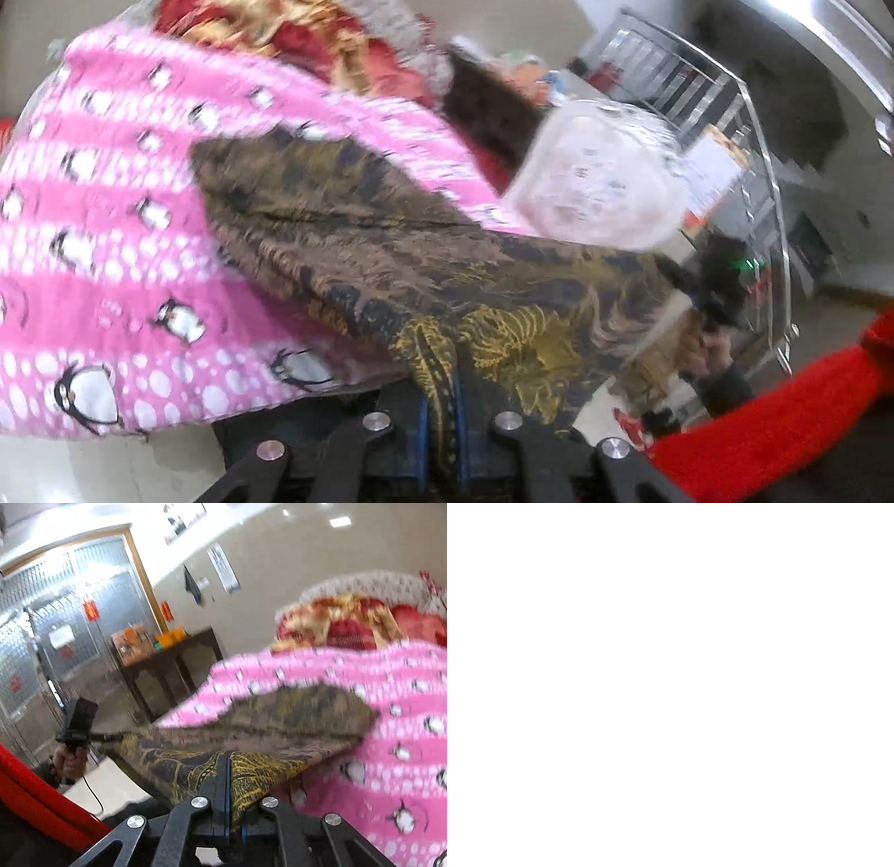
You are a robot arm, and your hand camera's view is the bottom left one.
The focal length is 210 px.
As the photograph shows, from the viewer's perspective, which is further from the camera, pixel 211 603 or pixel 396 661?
pixel 211 603

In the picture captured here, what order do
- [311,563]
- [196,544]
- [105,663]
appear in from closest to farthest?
[311,563] < [196,544] < [105,663]

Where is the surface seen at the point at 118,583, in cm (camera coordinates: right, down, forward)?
(-142.0, -142.5, 227.4)

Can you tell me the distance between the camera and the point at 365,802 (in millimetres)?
222

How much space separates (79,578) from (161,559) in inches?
43.30

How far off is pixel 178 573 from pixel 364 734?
97.73 inches

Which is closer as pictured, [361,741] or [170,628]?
[361,741]

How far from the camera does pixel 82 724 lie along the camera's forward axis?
393 millimetres

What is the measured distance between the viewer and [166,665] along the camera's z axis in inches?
76.65

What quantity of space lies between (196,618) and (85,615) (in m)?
1.42

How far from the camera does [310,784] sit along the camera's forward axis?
29.9cm

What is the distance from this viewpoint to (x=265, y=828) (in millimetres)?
65

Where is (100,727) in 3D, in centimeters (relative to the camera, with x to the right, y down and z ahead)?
(-154.7, 49.0, 219.4)

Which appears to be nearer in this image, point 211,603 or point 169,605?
point 211,603

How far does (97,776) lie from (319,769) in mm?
2450

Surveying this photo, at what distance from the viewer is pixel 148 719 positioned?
8.168 ft

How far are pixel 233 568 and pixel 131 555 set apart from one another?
1.75 metres

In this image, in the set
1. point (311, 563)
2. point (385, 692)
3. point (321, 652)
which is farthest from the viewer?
point (311, 563)

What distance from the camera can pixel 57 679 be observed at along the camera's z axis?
5.848 feet

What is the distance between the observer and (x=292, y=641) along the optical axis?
953 mm

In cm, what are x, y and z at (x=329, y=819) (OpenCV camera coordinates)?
(4.2, 5.2, 5.9)

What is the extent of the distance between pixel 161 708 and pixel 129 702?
1.478 feet

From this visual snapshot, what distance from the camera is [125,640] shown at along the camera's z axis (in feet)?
7.58
